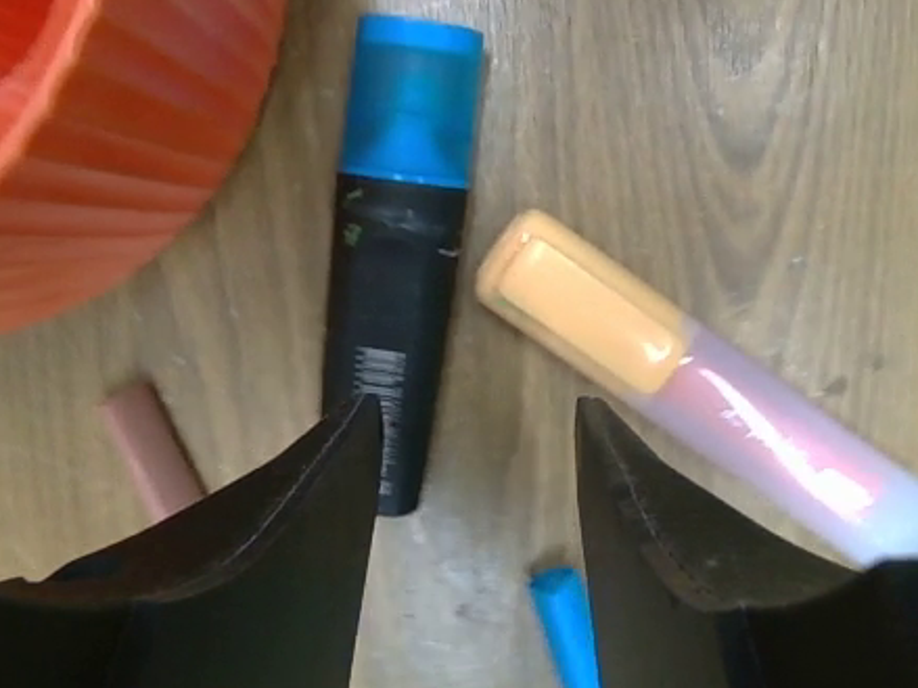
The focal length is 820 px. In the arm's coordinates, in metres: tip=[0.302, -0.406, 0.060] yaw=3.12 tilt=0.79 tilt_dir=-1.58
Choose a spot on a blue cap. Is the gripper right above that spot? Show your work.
Blue cap: at (415, 82)
Spot straight below the gripper: (486, 379)
Offset right in the picture ≈ -0.012 m
Offset up in the picture ≈ 0.064 m
Picture right, in the arm's axes = (cos(yaw), sin(yaw)) = (cos(3.12), sin(3.12)) = (-1.000, 0.022)
Picture up, in the arm's axes = (-sin(yaw), cos(yaw)) = (-0.022, -1.000)
Move = offset right · picture right + offset up · picture up = -0.012 · (-1.000, 0.022) + 0.064 · (-0.022, -1.000) = (0.011, -0.064) m
New position = tip + move = (0.302, -0.406) + (0.011, -0.064) = (0.313, -0.470) m
Length of the move = √(0.011² + (-0.064)²) = 0.065 m
Lined up (within 0.02 m)? 0.065 ≥ 0.02, so no
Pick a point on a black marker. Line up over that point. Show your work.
Black marker: at (406, 166)
Spot straight below the gripper: (486, 379)
Offset right in the picture ≈ -0.014 m
Offset up in the picture ≈ 0.047 m
Picture right, in the arm's axes = (cos(yaw), sin(yaw)) = (cos(3.12), sin(3.12)) = (-1.000, 0.022)
Picture up, in the arm's axes = (-sin(yaw), cos(yaw)) = (-0.022, -1.000)
Move = offset right · picture right + offset up · picture up = -0.014 · (-1.000, 0.022) + 0.047 · (-0.022, -1.000) = (0.013, -0.047) m
New position = tip + move = (0.302, -0.406) + (0.013, -0.047) = (0.315, -0.453) m
Length of the move = √(0.013² + (-0.047)²) = 0.049 m
Lined up before the move (within 0.02 m)? 0.049 ≥ 0.02, so no
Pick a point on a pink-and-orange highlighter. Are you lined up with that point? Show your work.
Pink-and-orange highlighter: at (544, 279)
Spot straight below the gripper: (486, 379)
Offset right in the picture ≈ 0.013 m
Offset up in the picture ≈ 0.024 m
Picture right, in the arm's axes = (cos(yaw), sin(yaw)) = (cos(3.12), sin(3.12)) = (-1.000, 0.022)
Picture up, in the arm's axes = (-sin(yaw), cos(yaw)) = (-0.022, -1.000)
Move = offset right · picture right + offset up · picture up = 0.013 · (-1.000, 0.022) + 0.024 · (-0.022, -1.000) = (-0.014, -0.024) m
New position = tip + move = (0.302, -0.406) + (-0.014, -0.024) = (0.288, -0.430) m
Length of the move = √((-0.014)² + (-0.024)²) = 0.028 m
Lined up (within 0.02 m)? 0.028 ≥ 0.02, so no
